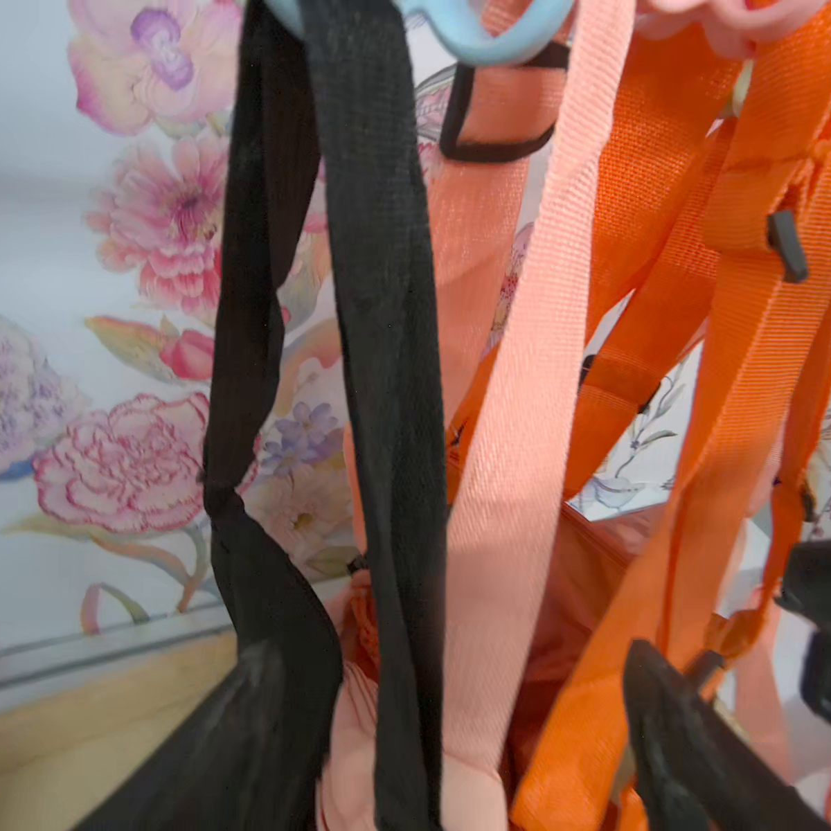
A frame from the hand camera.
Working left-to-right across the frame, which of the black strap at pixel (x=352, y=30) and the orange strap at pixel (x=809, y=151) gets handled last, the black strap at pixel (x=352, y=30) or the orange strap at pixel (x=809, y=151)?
the orange strap
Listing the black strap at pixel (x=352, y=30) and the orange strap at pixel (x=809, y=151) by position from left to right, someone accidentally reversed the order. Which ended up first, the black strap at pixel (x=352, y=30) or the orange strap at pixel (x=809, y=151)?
the orange strap
